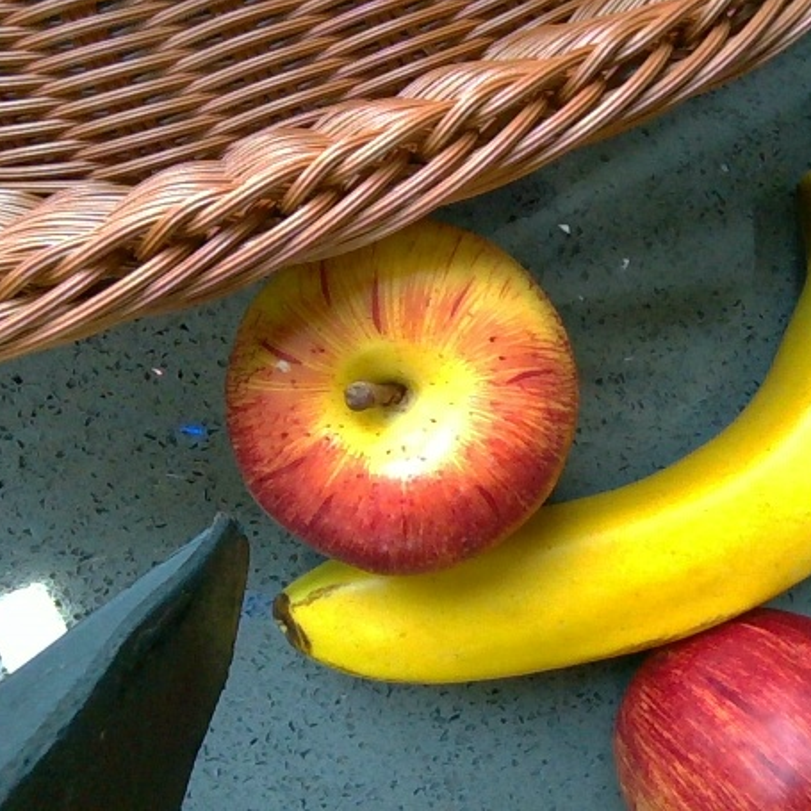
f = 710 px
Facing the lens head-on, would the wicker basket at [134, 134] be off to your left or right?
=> right
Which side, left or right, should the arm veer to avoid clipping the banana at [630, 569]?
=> left
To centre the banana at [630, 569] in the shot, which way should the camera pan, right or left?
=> right
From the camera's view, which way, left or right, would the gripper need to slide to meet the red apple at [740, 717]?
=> right
